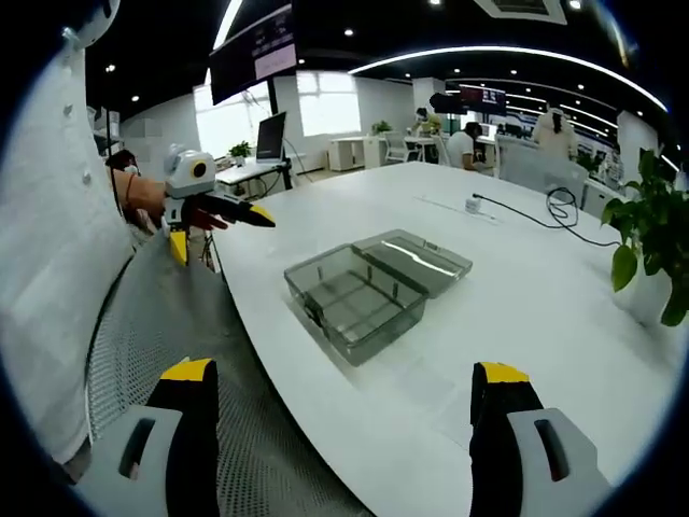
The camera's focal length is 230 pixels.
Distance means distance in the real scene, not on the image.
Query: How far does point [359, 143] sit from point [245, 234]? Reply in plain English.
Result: I'd say 494.2 cm.
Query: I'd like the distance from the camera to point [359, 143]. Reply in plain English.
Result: The camera is 469.7 cm from point [359, 143].
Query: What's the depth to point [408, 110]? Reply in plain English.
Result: Maybe 557.0 cm.
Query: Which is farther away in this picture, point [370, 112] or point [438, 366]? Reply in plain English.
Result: Probably point [370, 112].
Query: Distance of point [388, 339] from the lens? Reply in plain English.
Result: Around 23.9 cm.
